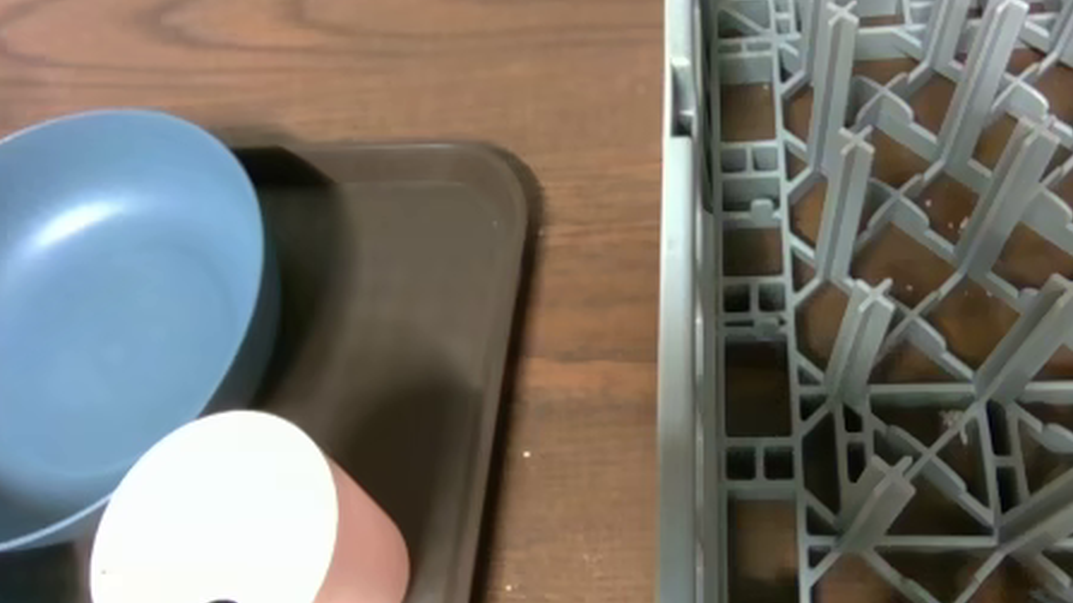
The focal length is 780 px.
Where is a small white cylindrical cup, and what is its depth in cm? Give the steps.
Position in the image: (241, 524)
Opposite edges: (104, 518), (406, 558)
Span in pixels = sqrt((406 - 104)^2 + (558 - 518)^2) = 305 px
Real span ≈ 9.6 cm
Distance from the camera = focal length * real span / span in pixels = 780 * 9.6 / 305 = 24.6 cm
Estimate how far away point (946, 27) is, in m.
0.329
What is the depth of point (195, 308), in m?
0.359
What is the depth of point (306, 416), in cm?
33.2
